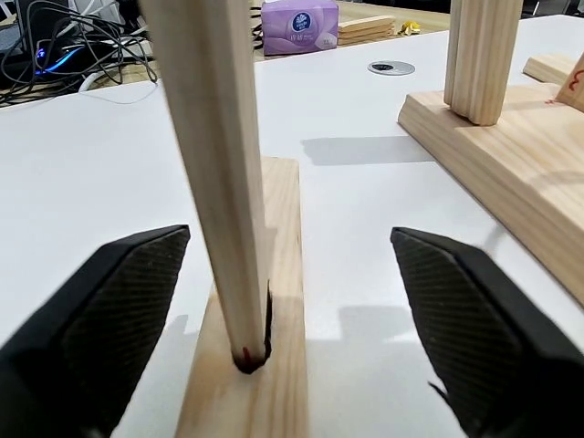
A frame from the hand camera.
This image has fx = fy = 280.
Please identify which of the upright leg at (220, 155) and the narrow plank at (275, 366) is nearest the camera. upright leg
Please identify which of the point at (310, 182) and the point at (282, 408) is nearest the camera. point at (282, 408)
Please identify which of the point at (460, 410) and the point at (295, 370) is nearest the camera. point at (460, 410)
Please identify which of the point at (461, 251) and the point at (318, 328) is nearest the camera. point at (461, 251)
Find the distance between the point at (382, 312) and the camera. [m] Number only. 0.132
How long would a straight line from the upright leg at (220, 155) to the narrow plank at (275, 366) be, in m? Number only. 0.077
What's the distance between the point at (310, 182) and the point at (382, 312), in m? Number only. 0.112
